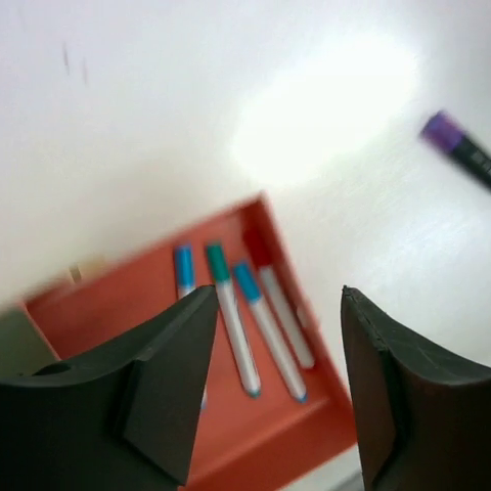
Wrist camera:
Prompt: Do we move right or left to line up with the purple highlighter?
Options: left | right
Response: right

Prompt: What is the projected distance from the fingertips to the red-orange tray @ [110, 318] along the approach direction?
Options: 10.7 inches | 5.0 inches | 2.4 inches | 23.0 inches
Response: 2.4 inches

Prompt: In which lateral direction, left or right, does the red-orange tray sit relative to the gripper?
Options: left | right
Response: left

